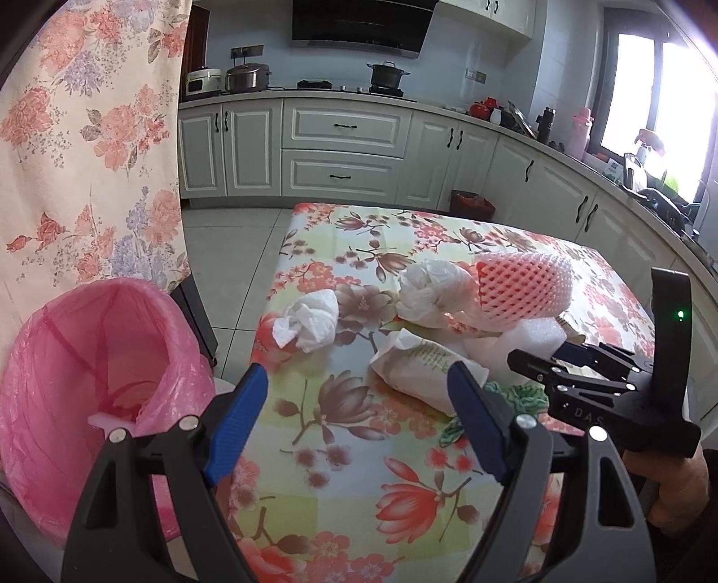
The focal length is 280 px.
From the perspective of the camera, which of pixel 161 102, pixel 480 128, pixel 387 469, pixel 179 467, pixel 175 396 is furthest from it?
pixel 480 128

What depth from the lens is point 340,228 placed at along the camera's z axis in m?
0.425

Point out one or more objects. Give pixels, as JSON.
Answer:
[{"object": "pink-lined trash bin", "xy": [59, 381]}]

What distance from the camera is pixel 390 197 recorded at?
171.0 centimetres

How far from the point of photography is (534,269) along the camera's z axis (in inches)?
8.54

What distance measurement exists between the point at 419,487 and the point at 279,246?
1413 mm

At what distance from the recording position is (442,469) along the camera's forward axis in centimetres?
18.3

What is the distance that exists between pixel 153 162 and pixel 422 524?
2.170 feet

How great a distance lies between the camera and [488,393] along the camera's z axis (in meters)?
0.088

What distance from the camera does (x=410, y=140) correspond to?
1446 mm

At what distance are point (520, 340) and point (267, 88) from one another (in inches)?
78.96

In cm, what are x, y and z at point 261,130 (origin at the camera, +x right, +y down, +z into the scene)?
(-56.9, -98.0, 135.6)

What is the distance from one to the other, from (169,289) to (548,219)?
4.838 ft

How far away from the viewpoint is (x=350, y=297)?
0.316 m

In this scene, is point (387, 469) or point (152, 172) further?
point (152, 172)

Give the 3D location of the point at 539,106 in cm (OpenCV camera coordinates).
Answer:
(124.0, -129.5, 124.0)

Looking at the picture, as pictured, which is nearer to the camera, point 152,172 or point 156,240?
point 152,172

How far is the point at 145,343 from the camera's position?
227 mm
